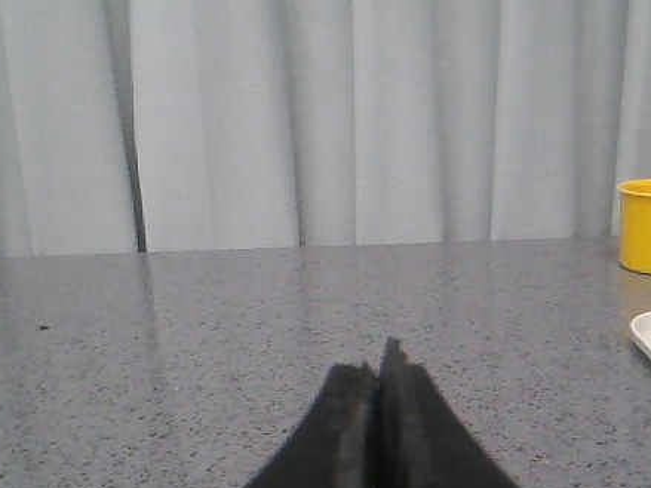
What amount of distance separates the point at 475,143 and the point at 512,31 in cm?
10.8

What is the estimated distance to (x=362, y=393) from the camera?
10.7cm

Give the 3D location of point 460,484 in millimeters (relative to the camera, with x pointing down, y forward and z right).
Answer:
(26, 79, 15)

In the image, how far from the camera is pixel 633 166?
68.4 cm

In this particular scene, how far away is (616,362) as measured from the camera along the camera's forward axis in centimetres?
41.4

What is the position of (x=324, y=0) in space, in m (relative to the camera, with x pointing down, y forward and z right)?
(-0.226, 0.681, -0.001)

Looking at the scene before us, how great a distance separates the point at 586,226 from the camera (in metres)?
0.72

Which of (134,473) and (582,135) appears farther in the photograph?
(582,135)

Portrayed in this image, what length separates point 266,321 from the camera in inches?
20.59

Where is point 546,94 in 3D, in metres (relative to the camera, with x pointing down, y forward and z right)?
(-0.142, 0.678, 0.209)

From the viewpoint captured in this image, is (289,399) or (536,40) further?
(536,40)

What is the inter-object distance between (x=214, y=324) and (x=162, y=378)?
0.09m

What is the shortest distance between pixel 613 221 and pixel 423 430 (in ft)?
2.24

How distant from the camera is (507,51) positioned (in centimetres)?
66.9

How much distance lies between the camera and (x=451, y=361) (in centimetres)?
43.2

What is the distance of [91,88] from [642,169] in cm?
52.8

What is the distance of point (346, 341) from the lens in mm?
474

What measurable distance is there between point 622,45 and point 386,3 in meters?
0.23

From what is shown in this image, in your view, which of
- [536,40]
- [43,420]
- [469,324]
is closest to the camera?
[43,420]

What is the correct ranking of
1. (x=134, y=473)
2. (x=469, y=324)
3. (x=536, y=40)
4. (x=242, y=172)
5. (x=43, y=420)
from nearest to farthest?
(x=134, y=473)
(x=43, y=420)
(x=469, y=324)
(x=536, y=40)
(x=242, y=172)

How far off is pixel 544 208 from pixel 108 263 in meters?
0.42

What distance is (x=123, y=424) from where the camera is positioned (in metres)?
0.38

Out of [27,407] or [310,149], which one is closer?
[27,407]
